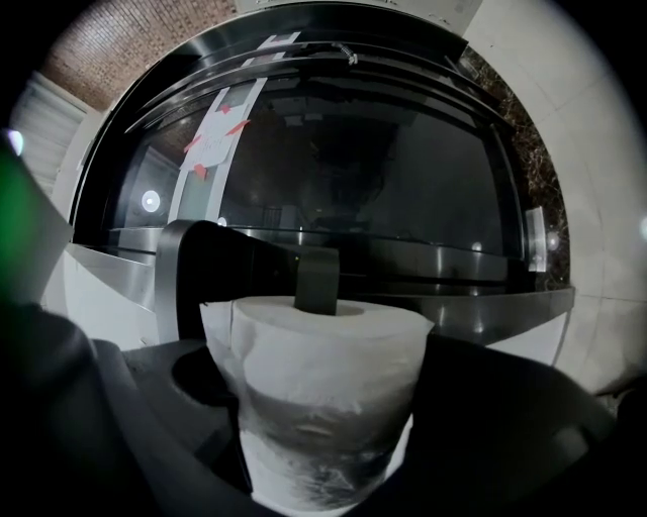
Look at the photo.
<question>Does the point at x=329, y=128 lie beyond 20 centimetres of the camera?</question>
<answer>yep</answer>
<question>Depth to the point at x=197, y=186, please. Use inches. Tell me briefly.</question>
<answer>The depth of the point at x=197, y=186 is 15.6 inches.</answer>
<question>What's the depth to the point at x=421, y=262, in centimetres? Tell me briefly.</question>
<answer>The z-distance from the camera to the point at x=421, y=262 is 35.9 centimetres.</answer>
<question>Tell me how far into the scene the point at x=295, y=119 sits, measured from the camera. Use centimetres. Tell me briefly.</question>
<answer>Relative to the camera, the point at x=295, y=119 sits at a depth of 39.7 centimetres.</answer>
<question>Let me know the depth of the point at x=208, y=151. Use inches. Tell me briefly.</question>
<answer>The distance between the lens and the point at x=208, y=151 is 15.7 inches.</answer>
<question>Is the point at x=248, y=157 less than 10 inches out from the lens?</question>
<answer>nope</answer>
